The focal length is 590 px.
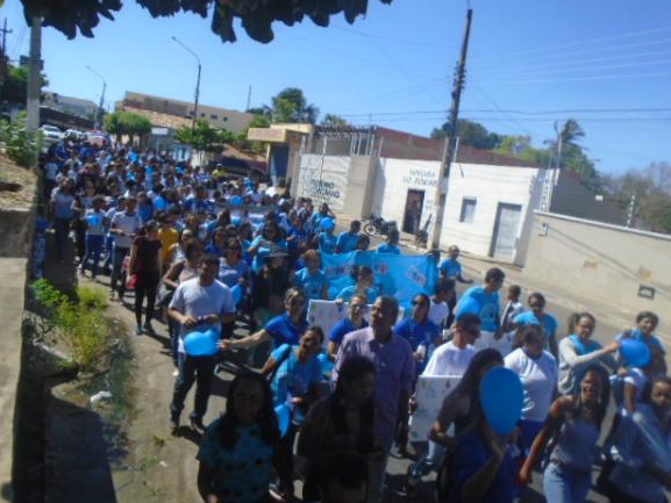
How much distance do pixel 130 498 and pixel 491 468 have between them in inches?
109

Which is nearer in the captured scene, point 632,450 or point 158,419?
point 632,450

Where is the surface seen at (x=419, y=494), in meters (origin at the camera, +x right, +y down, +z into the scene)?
(0.67, 1.93, 4.69)

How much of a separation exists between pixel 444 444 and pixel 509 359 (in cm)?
172

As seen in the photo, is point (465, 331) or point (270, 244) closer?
point (465, 331)

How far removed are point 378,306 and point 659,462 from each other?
6.40 ft

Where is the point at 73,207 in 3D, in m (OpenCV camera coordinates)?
(-4.74, -0.80, 10.72)

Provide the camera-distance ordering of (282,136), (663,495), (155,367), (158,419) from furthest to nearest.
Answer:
(282,136) → (155,367) → (158,419) → (663,495)

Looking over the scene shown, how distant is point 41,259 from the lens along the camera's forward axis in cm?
913

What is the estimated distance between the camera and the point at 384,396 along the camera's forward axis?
151 inches

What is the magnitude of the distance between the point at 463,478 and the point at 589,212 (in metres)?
24.4

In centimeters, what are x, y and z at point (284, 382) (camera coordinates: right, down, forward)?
(-36, 92, 412)

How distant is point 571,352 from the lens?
515 cm

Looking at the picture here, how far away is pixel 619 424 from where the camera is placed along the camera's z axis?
3.97 meters

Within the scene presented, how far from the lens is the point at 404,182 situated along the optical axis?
3042cm

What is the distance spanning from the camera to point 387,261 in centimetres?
880

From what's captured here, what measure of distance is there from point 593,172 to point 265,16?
80633 millimetres

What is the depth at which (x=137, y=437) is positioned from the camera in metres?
5.10

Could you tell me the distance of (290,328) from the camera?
478 centimetres

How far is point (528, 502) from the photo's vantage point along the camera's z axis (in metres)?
4.76

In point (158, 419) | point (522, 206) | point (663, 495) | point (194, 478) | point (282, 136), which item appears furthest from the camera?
point (282, 136)

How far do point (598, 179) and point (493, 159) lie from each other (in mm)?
20280

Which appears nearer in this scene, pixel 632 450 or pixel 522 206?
pixel 632 450
